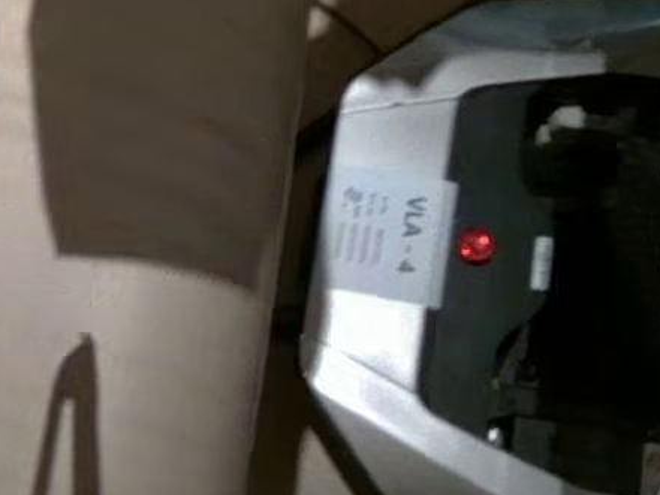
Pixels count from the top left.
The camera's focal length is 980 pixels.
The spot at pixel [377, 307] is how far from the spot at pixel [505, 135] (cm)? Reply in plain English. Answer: Roughly 17.7 centimetres in a straight line.
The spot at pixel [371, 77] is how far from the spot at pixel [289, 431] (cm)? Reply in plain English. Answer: Roughly 37.9 centimetres in a straight line.
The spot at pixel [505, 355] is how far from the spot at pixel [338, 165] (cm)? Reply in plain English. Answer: Roughly 19.5 centimetres in a straight line.
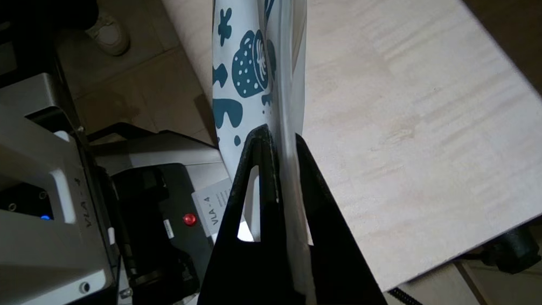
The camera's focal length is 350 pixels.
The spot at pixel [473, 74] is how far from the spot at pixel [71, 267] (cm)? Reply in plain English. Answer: Roughly 37.1 centimetres in a straight line.
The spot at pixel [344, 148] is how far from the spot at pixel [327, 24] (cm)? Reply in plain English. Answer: Roughly 10.3 centimetres in a straight line.
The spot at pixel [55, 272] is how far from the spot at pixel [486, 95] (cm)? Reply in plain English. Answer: Roughly 37.8 centimetres in a straight line.
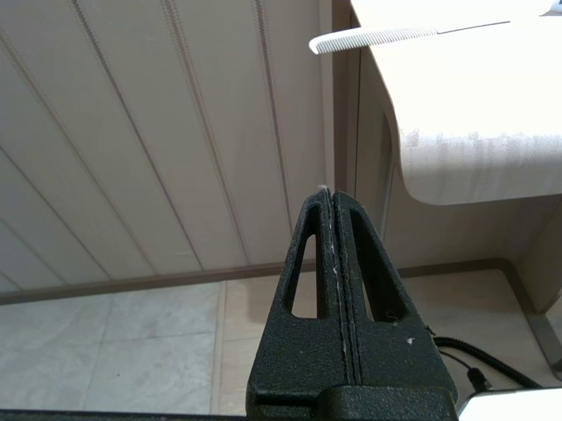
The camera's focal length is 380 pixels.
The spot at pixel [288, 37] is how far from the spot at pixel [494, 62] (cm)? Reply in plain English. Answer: Roughly 35.5 centimetres in a straight line.
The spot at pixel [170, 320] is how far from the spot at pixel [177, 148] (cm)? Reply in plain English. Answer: Roughly 57.6 centimetres in a straight line.
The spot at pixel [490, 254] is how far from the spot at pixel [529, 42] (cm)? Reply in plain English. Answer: Roughly 90.6 centimetres in a straight line.
